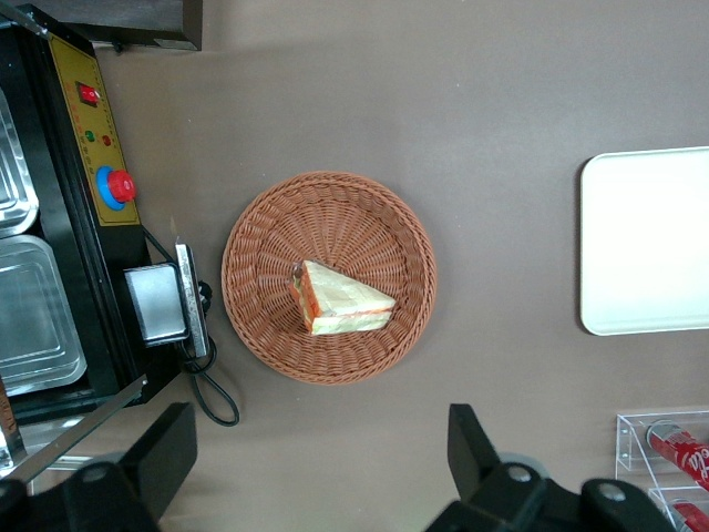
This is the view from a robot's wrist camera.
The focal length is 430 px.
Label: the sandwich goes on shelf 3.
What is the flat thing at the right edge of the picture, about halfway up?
A white tray
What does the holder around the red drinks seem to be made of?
It seems to be made of clear plastic.
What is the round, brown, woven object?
A wicker basket
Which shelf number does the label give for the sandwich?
Shelf 3
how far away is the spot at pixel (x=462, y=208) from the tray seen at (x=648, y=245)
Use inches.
11.0 inches
